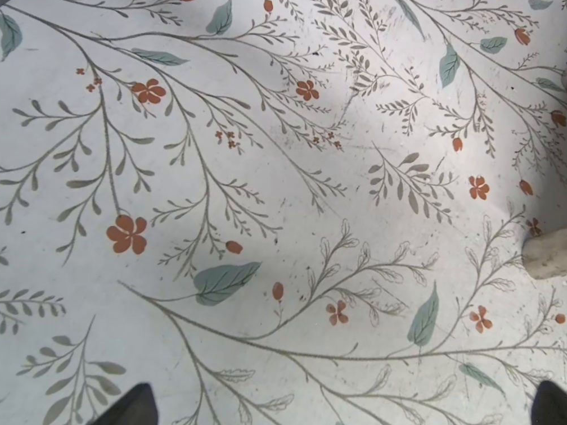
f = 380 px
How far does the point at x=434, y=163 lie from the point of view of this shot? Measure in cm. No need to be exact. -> 24
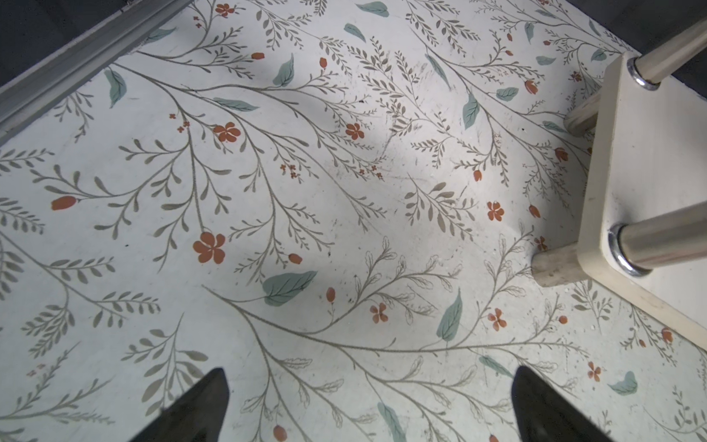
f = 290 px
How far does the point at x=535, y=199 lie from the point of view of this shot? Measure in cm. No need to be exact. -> 24
